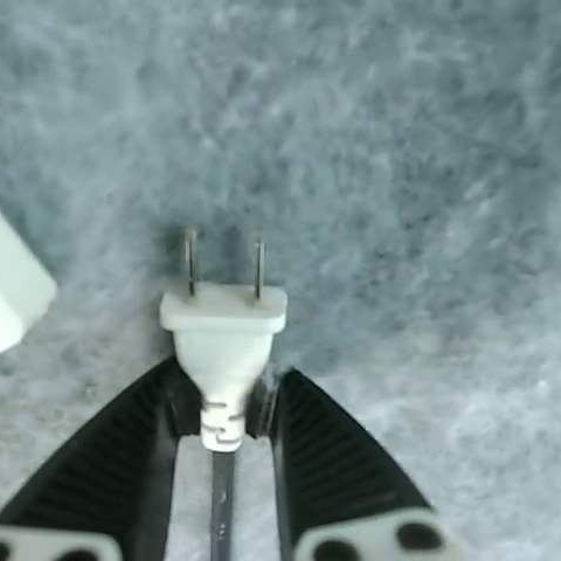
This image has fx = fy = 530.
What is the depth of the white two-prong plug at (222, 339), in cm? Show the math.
Real span: about 2.3 cm
Edges: (161, 317), (269, 357)
Span in the image = sqrt((269 - 161)^2 + (357 - 317)^2) = 115 px
Depth = focal length * real span / span in the image = 530 * 2.3 / 115 = 10.6 cm
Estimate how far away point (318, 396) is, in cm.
10.9
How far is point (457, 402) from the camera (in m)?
0.13
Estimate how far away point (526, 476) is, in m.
0.14
